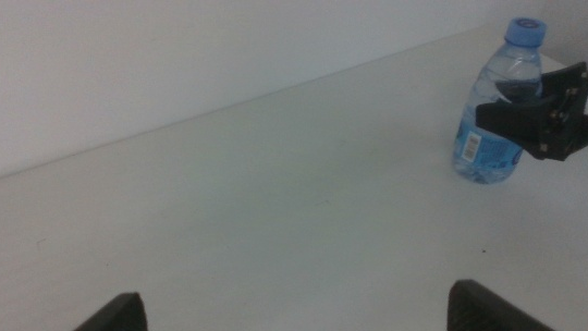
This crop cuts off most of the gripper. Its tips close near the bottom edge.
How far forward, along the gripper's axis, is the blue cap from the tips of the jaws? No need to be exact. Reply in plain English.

In the gripper's forward direction, the gap from the tips to the blue cap measures 36 centimetres.

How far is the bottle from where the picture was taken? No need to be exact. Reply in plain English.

In camera coordinates, the bottle has a depth of 50 centimetres.

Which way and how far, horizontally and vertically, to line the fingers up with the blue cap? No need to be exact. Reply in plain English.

The planar move that aligns the end effector with the blue cap is 21 centimetres to the right and 5 centimetres up.

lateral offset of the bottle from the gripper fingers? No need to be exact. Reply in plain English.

Centering the tool tip on the bottle calls for a sideways translation of 20 centimetres to the right.

